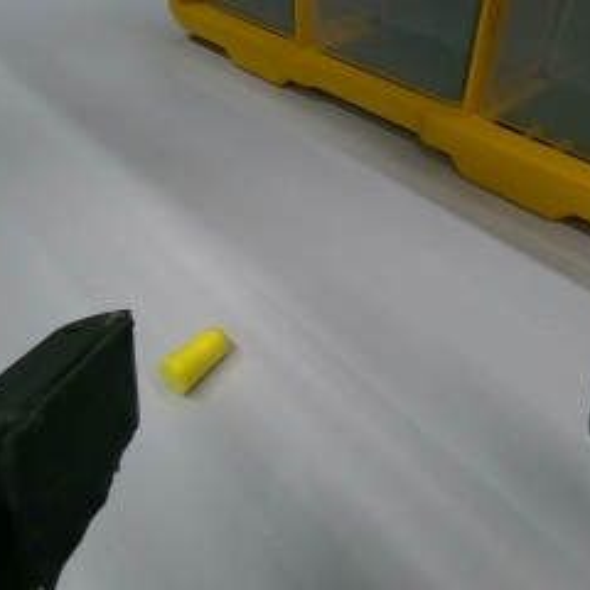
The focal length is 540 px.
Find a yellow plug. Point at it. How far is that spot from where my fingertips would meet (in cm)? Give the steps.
Where the fingertips would meet: at (354, 326), depth: about 11.2 cm
Yellow plug: at (195, 360), depth: about 17.0 cm
Forward = object depth - fingertip depth = 17.0 - 11.2 = 5.8 cm
Right of the fingertips: about -4.6 cm
Down from the fingertips: about 1.4 cm
Straight-line distance = sqrt(forward^2 + right^2 + down^2) = sqrt(5.8^2 + (-4.6)^2 + 1.4^2) = 7.5 cm
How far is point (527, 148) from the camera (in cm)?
23.4
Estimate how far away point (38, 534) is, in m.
0.06
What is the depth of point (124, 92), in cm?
33.7
